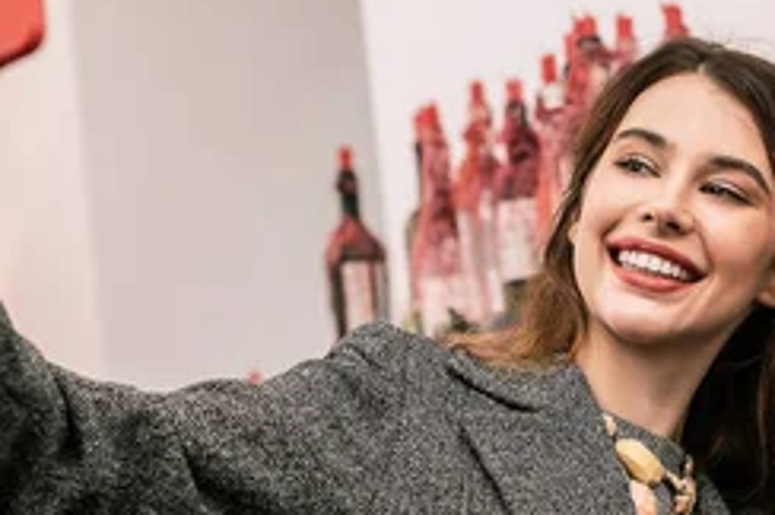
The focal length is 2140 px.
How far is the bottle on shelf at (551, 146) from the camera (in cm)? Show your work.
Edges: (545, 53), (545, 240)
True size: about 32.7 cm
Size in the image = 240 - 53 = 187 px
Depth = focal length * true size / size in the image = 2140 * 32.7 / 187 = 374.2 cm
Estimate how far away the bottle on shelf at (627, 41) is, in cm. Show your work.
Edges: (625, 13), (625, 68)
True size: about 9.1 cm
Size in the image = 68 - 13 = 55 px
Depth = focal length * true size / size in the image = 2140 * 9.1 / 55 = 354.1 cm
